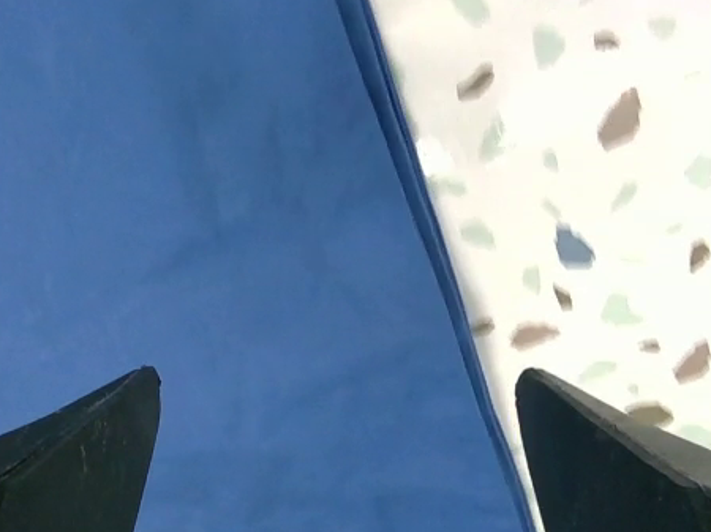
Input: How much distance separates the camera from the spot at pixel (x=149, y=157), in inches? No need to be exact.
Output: 10 in
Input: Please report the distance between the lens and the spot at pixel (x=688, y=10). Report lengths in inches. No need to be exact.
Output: 8 in
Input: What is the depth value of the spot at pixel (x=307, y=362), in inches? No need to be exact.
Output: 11 in
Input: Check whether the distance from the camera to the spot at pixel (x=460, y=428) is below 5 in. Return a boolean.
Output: false
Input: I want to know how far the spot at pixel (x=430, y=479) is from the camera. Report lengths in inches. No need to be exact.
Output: 12 in
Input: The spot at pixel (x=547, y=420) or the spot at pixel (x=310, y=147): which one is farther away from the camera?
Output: the spot at pixel (x=310, y=147)
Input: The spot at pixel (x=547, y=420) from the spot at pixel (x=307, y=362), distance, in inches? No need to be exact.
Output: 7 in
